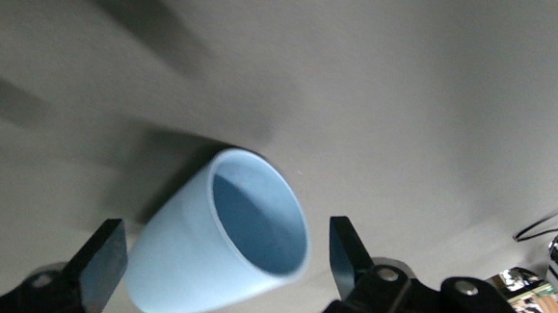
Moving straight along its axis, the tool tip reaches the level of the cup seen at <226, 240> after 0.5 inches.
